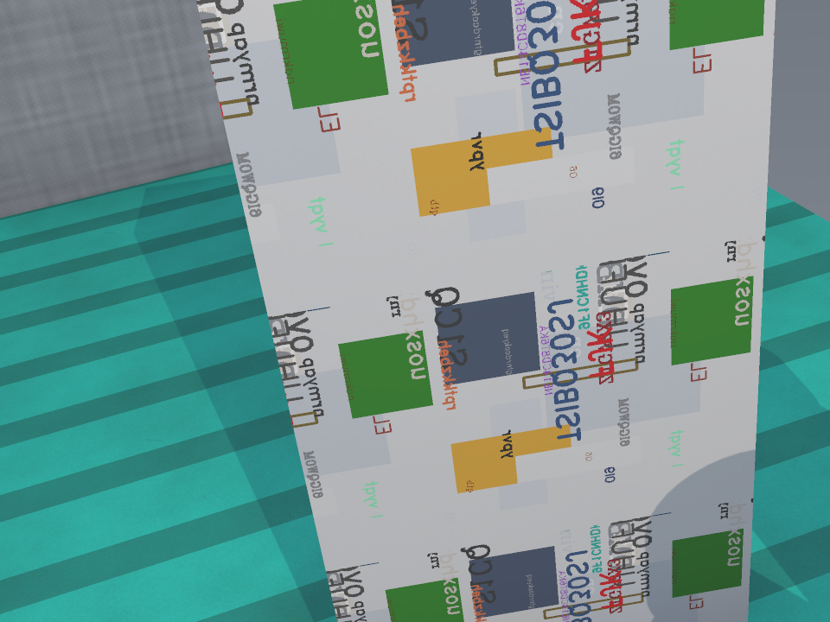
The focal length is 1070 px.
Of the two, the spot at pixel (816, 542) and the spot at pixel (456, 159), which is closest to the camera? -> The spot at pixel (456, 159)
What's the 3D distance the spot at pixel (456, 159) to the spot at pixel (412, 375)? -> 4.4 centimetres
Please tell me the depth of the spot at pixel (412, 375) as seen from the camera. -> 20.4 centimetres
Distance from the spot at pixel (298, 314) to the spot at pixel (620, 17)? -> 7.6 centimetres
